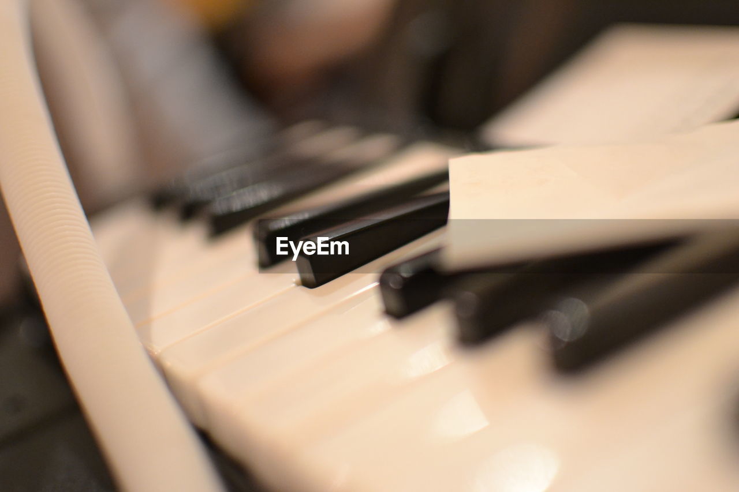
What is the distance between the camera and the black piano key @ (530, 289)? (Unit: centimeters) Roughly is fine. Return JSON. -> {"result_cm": 14}
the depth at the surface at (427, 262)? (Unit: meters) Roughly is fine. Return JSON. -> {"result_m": 0.16}
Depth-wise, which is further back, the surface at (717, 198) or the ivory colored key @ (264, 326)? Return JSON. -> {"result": "ivory colored key @ (264, 326)"}
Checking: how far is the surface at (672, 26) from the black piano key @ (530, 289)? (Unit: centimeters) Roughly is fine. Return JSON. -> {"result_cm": 15}
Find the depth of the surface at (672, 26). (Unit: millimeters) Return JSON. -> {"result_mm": 253}
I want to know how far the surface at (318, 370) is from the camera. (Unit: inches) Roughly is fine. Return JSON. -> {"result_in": 6}
